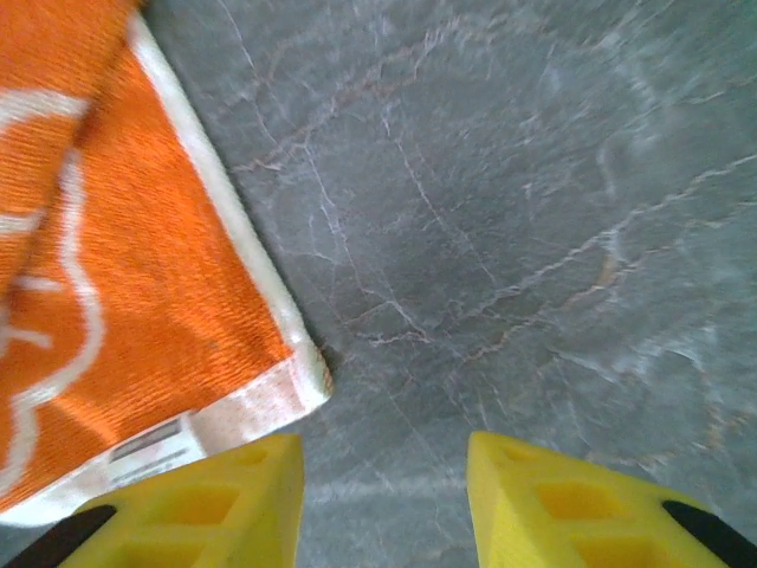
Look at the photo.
(1) For alignment with the orange towel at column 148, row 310, how should the TCP move across and up or down in its own frame, in mm? No need to be exact.
Solution: left by 68, up by 7
(2) What is the depth value of the orange towel, in mm? No need to be exact.
Solution: 132
